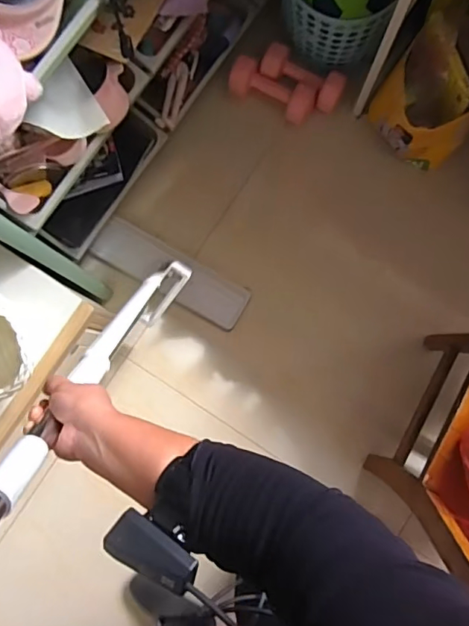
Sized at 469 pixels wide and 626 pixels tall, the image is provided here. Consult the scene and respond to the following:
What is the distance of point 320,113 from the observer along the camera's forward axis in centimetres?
130.0

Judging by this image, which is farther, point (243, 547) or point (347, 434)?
point (347, 434)

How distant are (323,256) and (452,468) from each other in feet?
2.233

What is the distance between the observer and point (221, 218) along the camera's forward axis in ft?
4.398

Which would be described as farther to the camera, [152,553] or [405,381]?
[405,381]

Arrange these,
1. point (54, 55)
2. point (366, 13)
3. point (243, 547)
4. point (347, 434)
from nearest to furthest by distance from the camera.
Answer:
point (243, 547), point (54, 55), point (366, 13), point (347, 434)

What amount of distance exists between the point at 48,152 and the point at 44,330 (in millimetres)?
325

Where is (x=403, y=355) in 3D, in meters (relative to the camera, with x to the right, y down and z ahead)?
(0.439, 0.110, 1.280)

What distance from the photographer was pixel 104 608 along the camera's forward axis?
1196mm

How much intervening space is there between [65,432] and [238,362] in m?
0.831

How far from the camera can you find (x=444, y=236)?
130.1 cm

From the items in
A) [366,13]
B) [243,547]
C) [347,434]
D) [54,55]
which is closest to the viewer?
[243,547]

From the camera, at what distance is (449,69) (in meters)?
1.084

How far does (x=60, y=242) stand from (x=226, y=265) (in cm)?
41.0

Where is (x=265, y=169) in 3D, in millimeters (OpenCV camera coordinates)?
(83, -368, 1332)

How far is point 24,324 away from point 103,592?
73.5cm

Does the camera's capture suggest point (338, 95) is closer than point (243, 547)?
No

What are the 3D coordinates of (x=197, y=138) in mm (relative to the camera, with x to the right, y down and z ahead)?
(-87, -425, 1279)

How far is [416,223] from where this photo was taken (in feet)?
4.324

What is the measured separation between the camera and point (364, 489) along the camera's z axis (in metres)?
1.244

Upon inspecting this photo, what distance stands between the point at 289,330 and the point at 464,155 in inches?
24.33

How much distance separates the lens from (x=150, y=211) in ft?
4.196

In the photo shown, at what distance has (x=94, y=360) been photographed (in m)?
0.607
